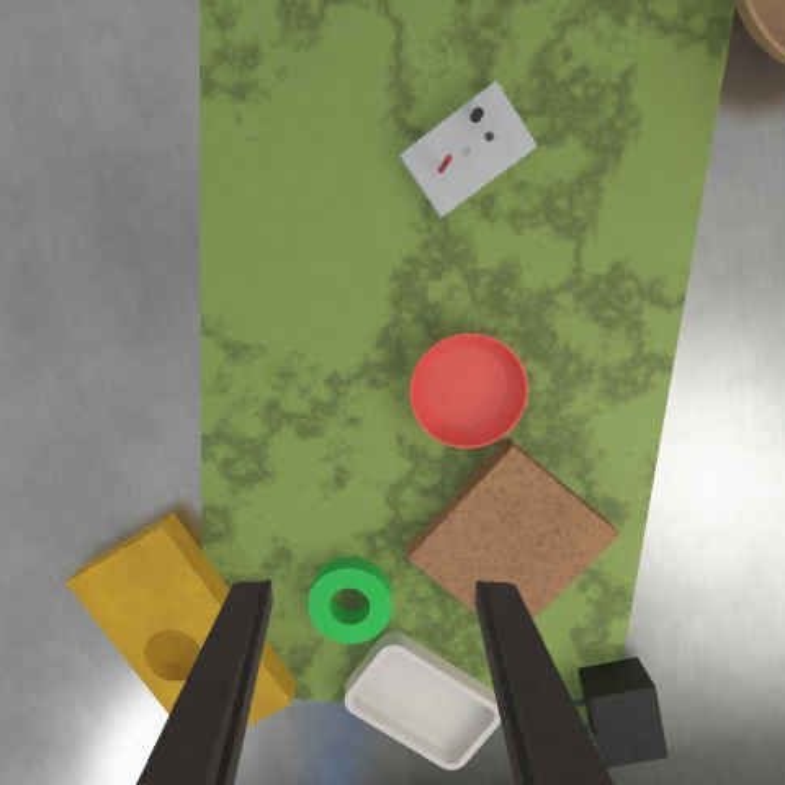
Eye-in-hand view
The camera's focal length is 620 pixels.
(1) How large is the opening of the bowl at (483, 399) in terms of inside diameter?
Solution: About 0.080 m.
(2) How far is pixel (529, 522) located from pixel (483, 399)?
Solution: About 0.097 m.
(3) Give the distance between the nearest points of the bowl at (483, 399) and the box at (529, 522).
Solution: About 0.010 m.
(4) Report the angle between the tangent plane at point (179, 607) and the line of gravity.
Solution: About 90 degrees.
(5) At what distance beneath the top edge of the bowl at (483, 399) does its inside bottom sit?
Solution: About 0.017 m.
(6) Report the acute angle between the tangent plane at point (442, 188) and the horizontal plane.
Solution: About 0 degrees.
